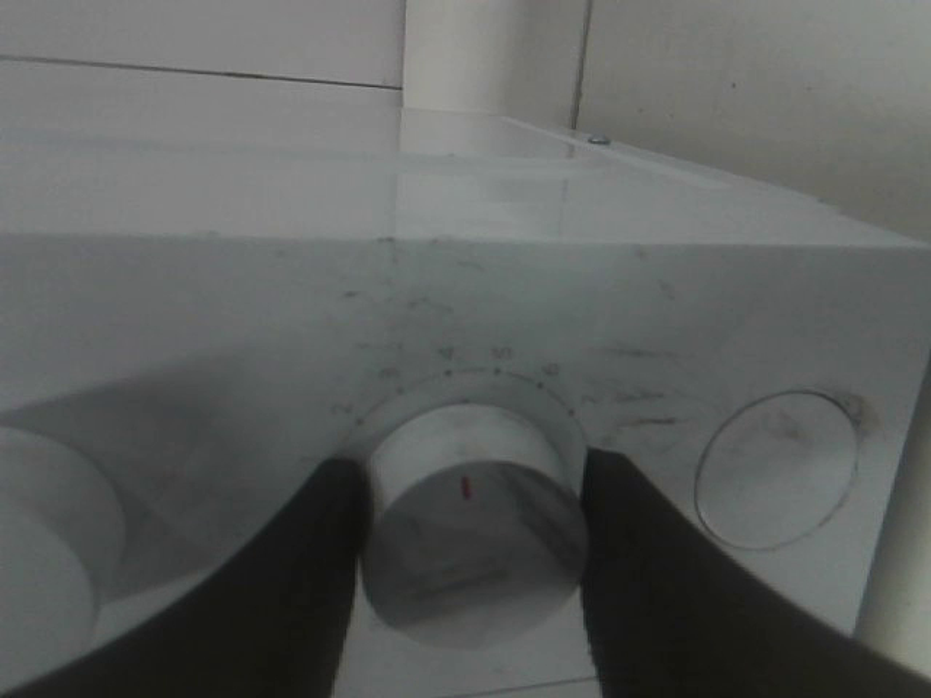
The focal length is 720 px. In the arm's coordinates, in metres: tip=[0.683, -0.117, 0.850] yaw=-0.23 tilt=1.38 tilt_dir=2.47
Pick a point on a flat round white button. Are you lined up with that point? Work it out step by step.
Flat round white button: pixel (773, 470)
Spot straight below the gripper: (466, 510)
Error right in the image: about -0.007 m, ignoring height (the point only appears right of the landing spot because of the viewpoint)
Error up in the image: about 0.004 m
Image right, in the arm's axes = (cos(yaw), sin(yaw)) = (cos(-0.23), sin(-0.23)) = (0.974, -0.228)
Image up, in the arm's axes = (-sin(yaw), cos(yaw)) = (0.228, 0.974)
Move = error right * image right + error up * image up = -0.007 * (0.974, -0.228) + 0.004 * (0.228, 0.974) = (-0.006, 0.005) m
Target = tip + move = (0.683, -0.117) + (-0.006, 0.005) = (0.677, -0.112) m
Length of the move = sqrt((-0.006)^2 + 0.005^2) = 0.008 m
Lined up (within 0.02 m)? 0.008 < 0.02, so yes
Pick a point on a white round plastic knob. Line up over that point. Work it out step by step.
White round plastic knob: pixel (474, 559)
Spot straight below the gripper: (466, 510)
Error right in the image: about 0.009 m
Error up in the image: about -0.005 m
Image right, in the arm's axes = (cos(yaw), sin(yaw)) = (cos(-0.23), sin(-0.23)) = (0.974, -0.228)
Image up, in the arm's axes = (-sin(yaw), cos(yaw)) = (0.228, 0.974)
Move = error right * image right + error up * image up = 0.009 * (0.974, -0.228) + (-0.005) * (0.228, 0.974) = (0.008, -0.007) m
Target = tip + move = (0.683, -0.117) + (0.008, -0.007) = (0.691, -0.124) m
Length of the move = sqrt(0.008^2 + (-0.007)^2) = 0.011 m
Already lined up (within 0.02 m)? 0.011 < 0.02, so yes
